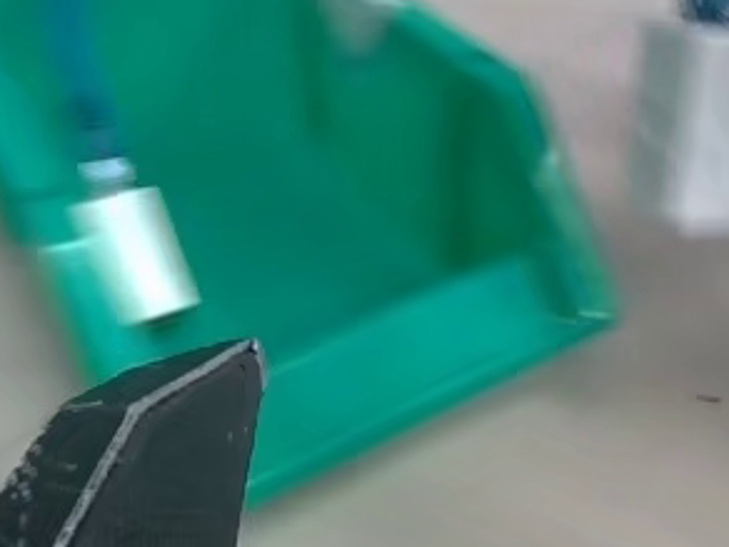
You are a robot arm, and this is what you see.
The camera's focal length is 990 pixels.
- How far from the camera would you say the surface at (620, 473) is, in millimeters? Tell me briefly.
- The depth is 226 mm.
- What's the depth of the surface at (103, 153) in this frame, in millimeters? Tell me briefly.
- That's 302 mm.
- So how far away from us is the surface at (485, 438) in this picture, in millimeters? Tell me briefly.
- That's 240 mm.
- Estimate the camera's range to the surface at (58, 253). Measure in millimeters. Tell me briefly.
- It's 216 mm away.
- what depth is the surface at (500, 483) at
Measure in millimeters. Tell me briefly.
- Depth: 229 mm.
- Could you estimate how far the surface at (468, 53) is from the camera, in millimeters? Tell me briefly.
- 250 mm.
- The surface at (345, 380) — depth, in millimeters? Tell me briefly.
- I'd say 229 mm.
